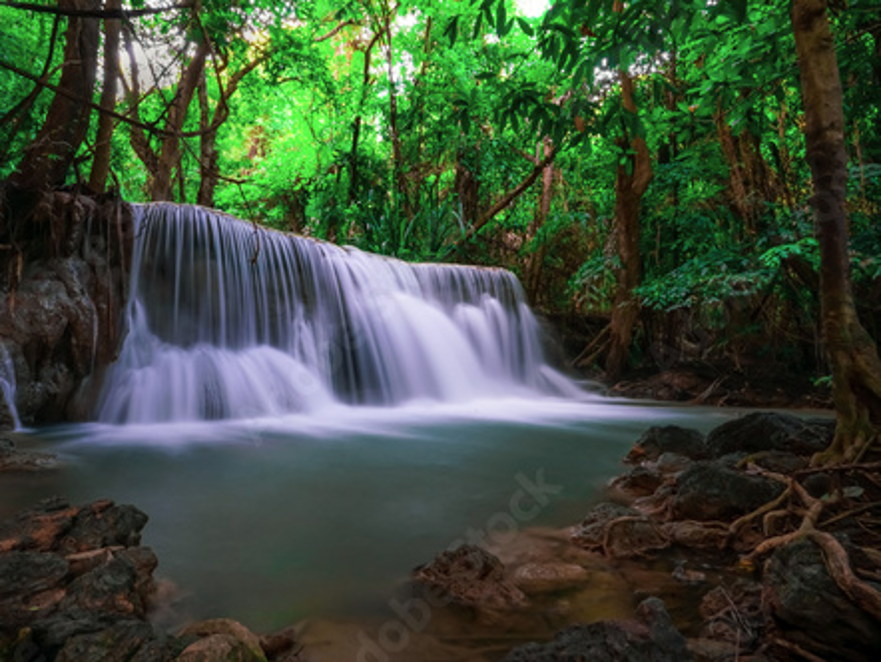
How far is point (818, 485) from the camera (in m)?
2.434
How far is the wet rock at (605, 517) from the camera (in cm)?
238.1
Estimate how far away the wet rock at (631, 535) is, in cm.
221.0
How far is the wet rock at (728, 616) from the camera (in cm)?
159.4
